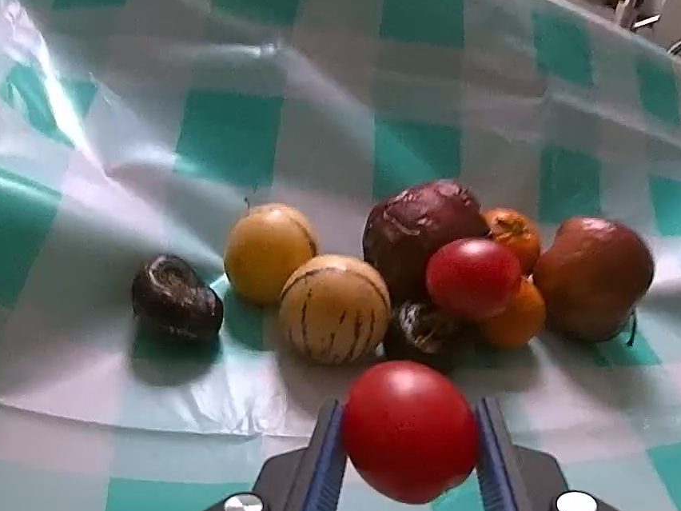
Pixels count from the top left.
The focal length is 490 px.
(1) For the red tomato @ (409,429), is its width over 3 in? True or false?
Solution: false
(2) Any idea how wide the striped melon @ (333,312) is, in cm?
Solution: 4.4 cm
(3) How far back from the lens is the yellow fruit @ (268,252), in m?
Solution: 0.206 m
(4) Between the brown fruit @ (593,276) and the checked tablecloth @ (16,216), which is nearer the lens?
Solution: the checked tablecloth
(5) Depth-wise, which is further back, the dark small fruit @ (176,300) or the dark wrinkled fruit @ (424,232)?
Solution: the dark wrinkled fruit
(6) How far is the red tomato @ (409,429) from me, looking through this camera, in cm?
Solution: 10.7 cm
